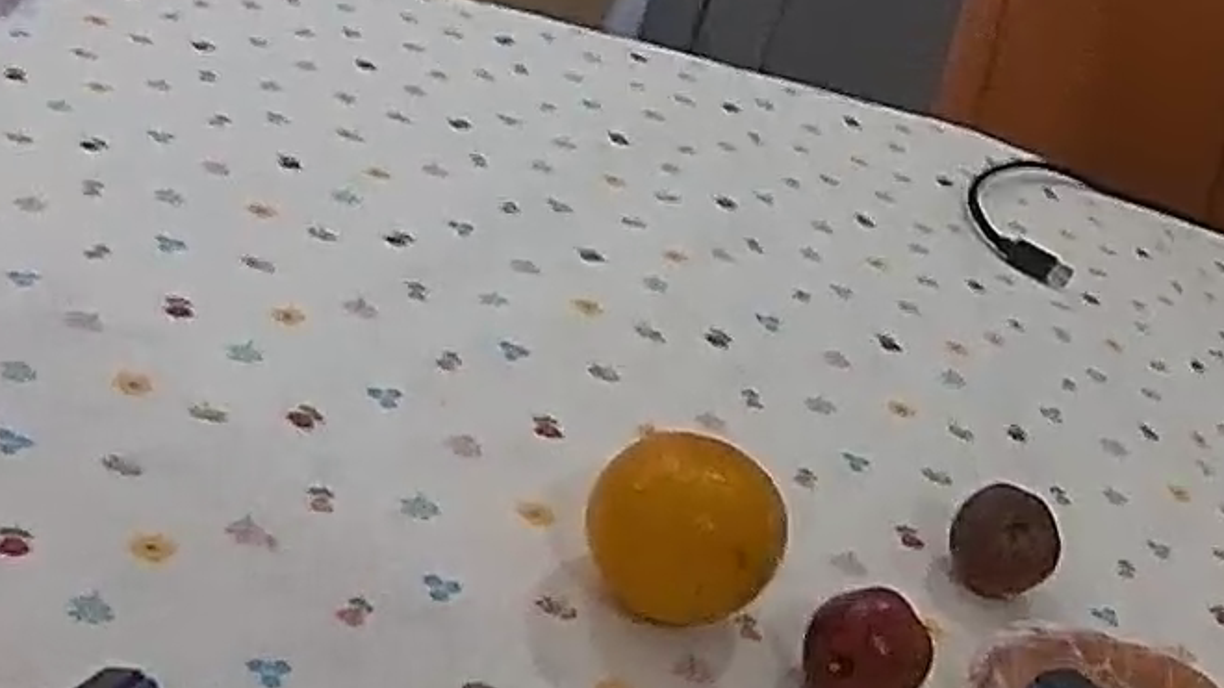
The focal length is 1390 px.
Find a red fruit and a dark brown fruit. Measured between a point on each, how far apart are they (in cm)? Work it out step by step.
Red fruit: pixel (867, 651), depth: about 25.4 cm
Dark brown fruit: pixel (1006, 540), depth: about 30.2 cm
Gap across the image: about 4.4 cm
Depth gap = 30.2 - 25.4 = 4.8 cm
Straight-line distance = sqrt(gap across the image^2 + depth gap^2) = sqrt(4.4^2 + 4.8^2) = 6.5 cm
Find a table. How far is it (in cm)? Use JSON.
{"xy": [279, 308], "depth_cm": 32.1}
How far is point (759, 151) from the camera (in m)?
0.494
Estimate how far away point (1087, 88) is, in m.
0.641
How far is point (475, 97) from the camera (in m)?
0.464
